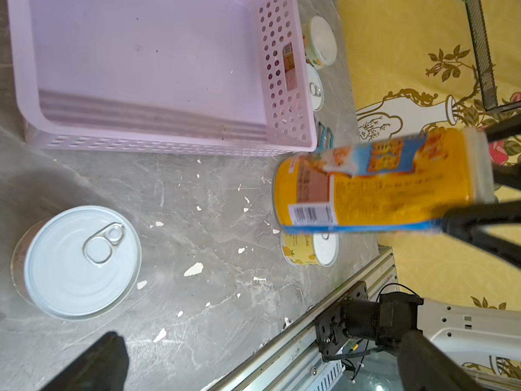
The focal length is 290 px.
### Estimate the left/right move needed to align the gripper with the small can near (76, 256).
12.8 cm left

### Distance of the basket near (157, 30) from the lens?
34.5 cm

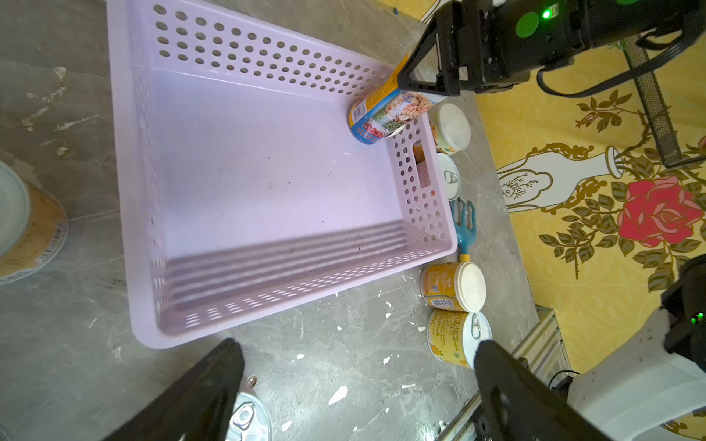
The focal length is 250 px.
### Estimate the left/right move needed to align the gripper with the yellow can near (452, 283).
14.0 cm right

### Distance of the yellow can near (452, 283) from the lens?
35.0 cm

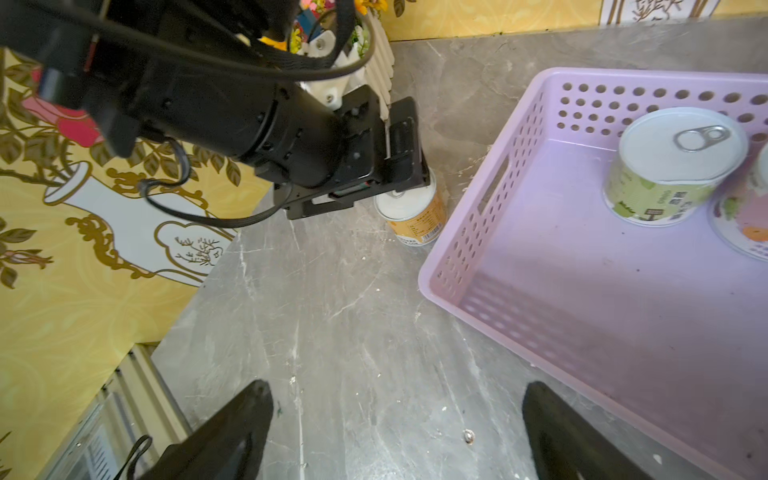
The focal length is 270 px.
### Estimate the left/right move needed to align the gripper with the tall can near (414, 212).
2.3 cm right

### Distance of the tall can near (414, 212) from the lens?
28.9 cm

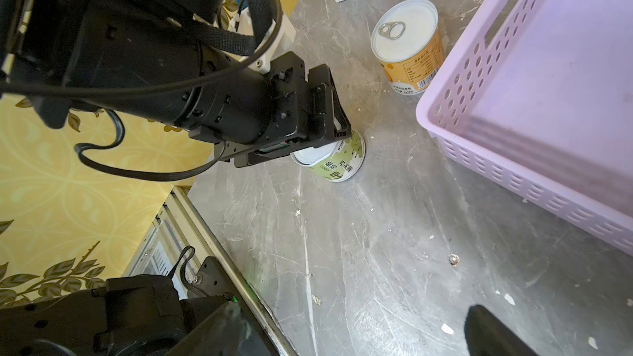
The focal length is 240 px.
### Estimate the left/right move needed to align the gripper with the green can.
1.6 cm left

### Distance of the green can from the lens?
28.0 cm

